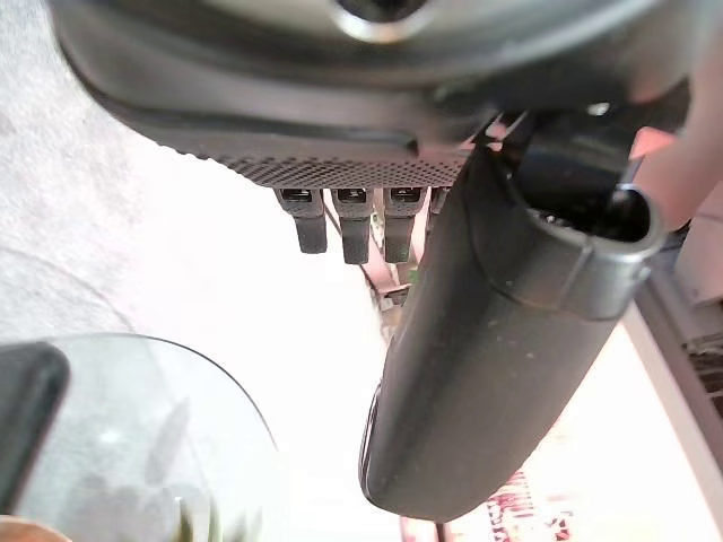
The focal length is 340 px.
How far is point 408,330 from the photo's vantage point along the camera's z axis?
73 millimetres

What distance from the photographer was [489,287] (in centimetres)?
5.5

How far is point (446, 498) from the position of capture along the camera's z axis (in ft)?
0.272

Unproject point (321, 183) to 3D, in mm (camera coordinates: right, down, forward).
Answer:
(-16, -29, 96)

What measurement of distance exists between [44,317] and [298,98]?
2.487ft

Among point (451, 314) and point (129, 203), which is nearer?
point (451, 314)

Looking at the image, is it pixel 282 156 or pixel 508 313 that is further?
pixel 282 156

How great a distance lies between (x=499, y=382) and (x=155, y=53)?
7.4 centimetres

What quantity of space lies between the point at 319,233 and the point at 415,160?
10.2 cm

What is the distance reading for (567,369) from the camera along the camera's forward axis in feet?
0.201

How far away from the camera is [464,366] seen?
6.3cm

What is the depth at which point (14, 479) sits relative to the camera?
245 mm

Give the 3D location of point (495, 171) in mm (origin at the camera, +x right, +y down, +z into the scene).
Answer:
(19, -19, 55)

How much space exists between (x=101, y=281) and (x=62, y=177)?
20.9 cm

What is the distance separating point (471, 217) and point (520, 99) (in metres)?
0.018

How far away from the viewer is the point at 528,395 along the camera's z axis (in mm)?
64

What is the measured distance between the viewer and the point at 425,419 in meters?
0.074

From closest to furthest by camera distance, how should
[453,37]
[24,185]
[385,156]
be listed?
1. [453,37]
2. [385,156]
3. [24,185]

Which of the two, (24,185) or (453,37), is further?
(24,185)

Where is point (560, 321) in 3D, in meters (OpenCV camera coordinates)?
(0.029, 0.006, 0.054)

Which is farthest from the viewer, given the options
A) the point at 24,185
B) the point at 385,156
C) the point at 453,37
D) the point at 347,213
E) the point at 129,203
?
the point at 129,203

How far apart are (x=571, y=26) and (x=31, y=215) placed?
831 millimetres

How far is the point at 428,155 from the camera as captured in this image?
7.0 cm
